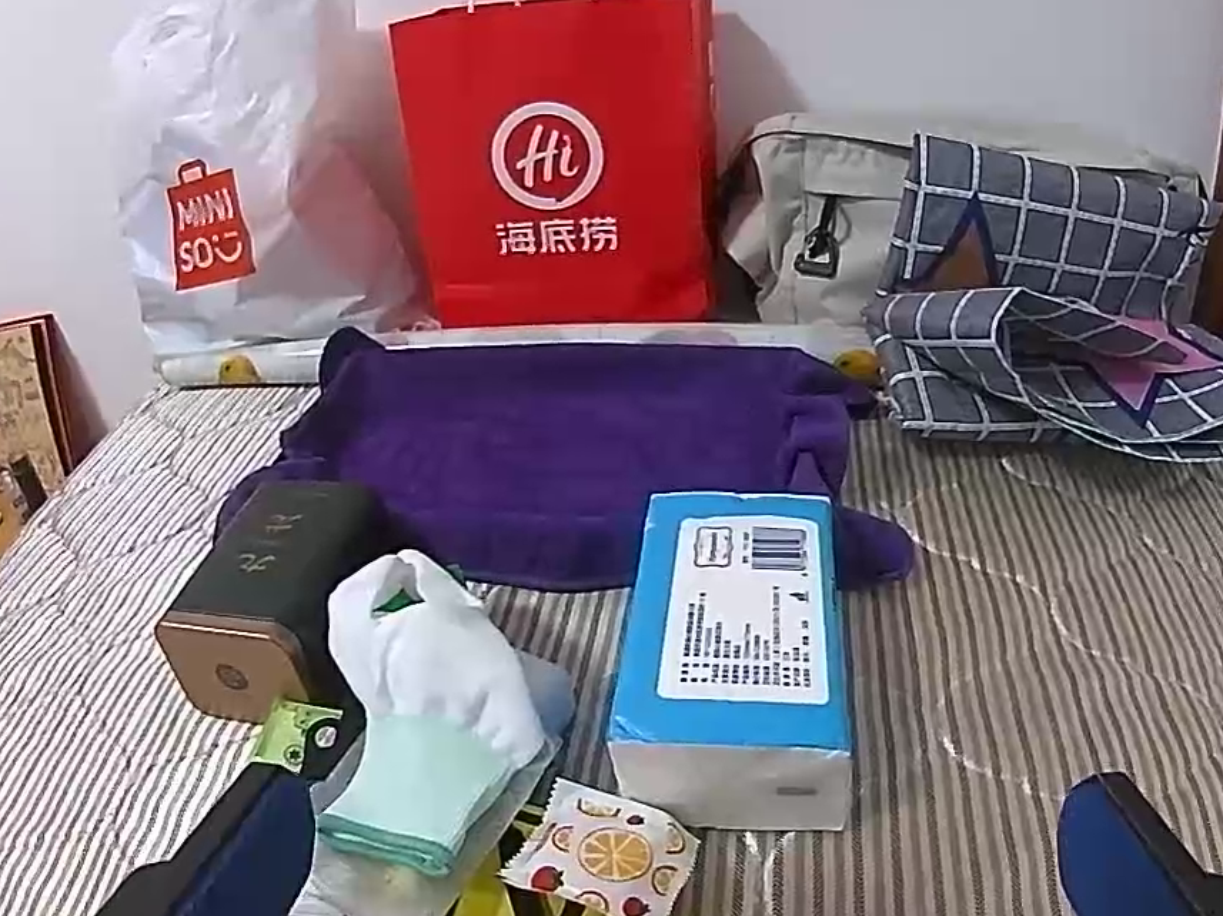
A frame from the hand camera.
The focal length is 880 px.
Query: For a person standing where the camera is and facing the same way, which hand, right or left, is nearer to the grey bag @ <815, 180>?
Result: Right.
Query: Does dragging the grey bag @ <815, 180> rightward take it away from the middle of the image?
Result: Yes.
